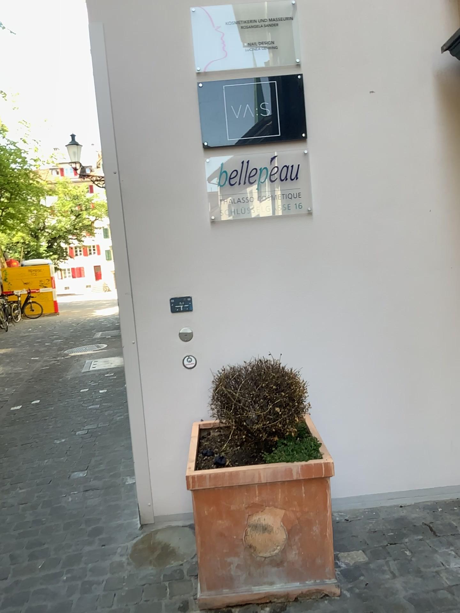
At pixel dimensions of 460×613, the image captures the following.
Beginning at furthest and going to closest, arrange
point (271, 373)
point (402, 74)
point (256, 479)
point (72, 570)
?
point (402, 74)
point (72, 570)
point (271, 373)
point (256, 479)

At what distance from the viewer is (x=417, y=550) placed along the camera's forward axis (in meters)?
2.21

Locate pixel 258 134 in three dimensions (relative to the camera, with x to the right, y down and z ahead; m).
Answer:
(0.13, -0.82, 2.45)

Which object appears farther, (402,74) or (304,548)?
(402,74)

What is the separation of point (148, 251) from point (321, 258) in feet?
2.79

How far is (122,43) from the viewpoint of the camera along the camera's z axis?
2.44 m

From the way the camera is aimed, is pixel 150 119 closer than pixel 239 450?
No

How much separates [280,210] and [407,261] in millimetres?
679

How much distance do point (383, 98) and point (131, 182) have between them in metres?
1.28

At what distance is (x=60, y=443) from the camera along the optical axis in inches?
155

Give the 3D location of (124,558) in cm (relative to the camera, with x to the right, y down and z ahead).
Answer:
(-49, 116, 235)

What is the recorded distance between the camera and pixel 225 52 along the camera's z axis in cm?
244

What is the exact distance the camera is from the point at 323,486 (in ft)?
6.45

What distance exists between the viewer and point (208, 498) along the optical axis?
6.36ft

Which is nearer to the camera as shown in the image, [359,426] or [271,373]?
[271,373]

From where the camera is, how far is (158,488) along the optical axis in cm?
258

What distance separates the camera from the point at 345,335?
2.56 m

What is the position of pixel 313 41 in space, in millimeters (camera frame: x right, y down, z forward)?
(397, -1266, 2453)

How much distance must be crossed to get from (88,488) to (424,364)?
207 centimetres

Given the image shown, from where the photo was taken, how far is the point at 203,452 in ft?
7.26

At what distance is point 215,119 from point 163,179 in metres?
0.38

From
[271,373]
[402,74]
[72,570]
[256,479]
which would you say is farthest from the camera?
[402,74]

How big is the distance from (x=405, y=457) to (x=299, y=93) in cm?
189
